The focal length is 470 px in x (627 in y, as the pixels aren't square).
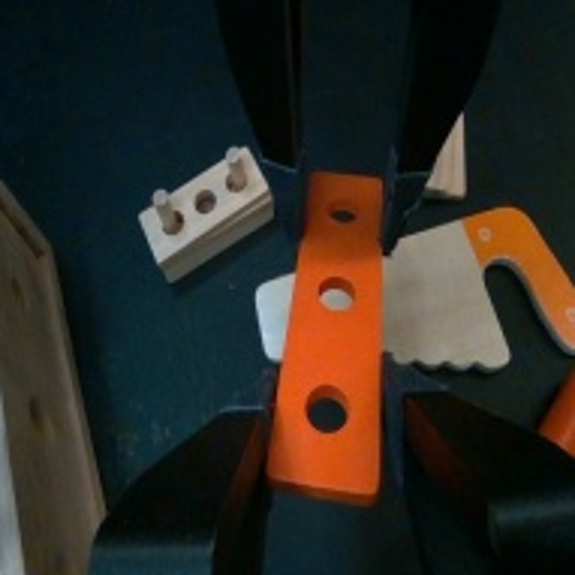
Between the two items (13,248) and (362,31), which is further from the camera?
(362,31)

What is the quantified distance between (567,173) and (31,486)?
1.077 ft

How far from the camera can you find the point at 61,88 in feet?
1.183

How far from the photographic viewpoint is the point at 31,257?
251mm

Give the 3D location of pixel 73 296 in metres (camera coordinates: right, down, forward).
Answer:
(-0.127, 0.004, 0.288)

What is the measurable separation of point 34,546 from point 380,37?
33.1 cm

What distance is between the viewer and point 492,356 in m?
0.251

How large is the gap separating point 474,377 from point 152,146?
23.8 centimetres

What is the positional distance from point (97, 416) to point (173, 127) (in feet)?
0.524

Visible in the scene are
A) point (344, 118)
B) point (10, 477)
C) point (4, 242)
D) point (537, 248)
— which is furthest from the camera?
point (344, 118)

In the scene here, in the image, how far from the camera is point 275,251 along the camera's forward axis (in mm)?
294

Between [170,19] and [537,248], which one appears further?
[170,19]

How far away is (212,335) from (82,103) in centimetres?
17.8

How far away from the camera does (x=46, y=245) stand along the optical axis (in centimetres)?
26.7

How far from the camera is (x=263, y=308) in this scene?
27.2 cm

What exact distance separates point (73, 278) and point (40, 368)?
0.083 m

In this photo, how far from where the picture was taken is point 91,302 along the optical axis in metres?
0.287

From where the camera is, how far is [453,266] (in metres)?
0.275

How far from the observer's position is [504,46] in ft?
1.155

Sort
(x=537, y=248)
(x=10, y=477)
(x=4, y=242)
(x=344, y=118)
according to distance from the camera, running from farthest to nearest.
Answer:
(x=344, y=118) → (x=537, y=248) → (x=4, y=242) → (x=10, y=477)

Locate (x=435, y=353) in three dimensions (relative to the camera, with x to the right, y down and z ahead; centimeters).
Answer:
(8.1, 2.7, 25.4)

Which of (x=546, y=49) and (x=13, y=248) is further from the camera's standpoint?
(x=546, y=49)

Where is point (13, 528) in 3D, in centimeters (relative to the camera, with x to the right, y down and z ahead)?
(-9.0, 6.0, 15.8)
